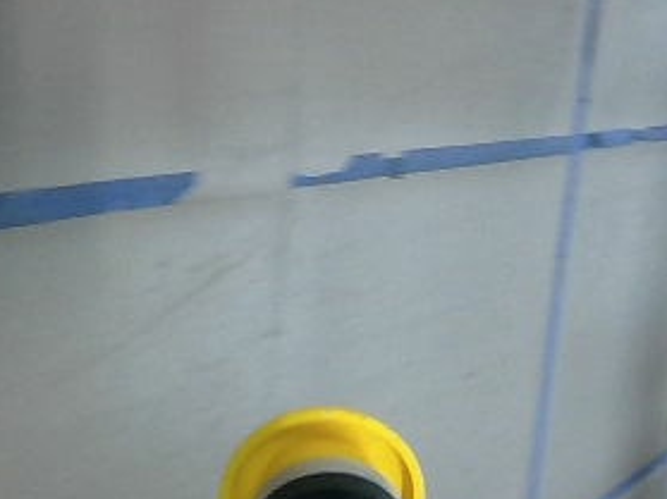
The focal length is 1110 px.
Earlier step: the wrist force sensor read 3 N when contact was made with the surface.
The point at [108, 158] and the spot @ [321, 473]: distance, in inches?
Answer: 6.8 inches
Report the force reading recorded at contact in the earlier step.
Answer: 3 N
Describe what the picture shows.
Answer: A pale grey-white surface is marked with blue strips, one of them broken by a gap, and a round yellow object with a dark centre is partly visible at the bottom edge.
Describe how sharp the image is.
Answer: Soft and slightly blurry
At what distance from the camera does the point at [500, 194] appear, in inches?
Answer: 21.7 inches
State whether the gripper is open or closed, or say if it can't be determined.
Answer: Can't tell; no jaws are clearly visible
